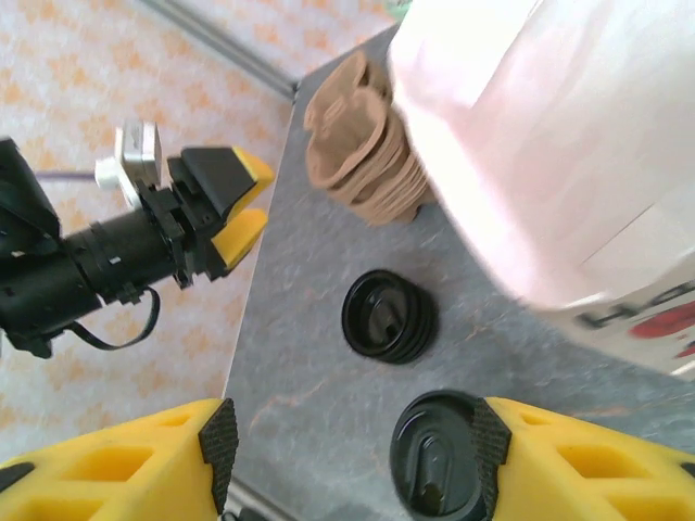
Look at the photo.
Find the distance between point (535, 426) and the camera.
Close to 0.075 metres.
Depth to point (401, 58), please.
The camera is 0.181 metres from point (401, 58).
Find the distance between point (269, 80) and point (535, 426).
Around 0.897 metres.
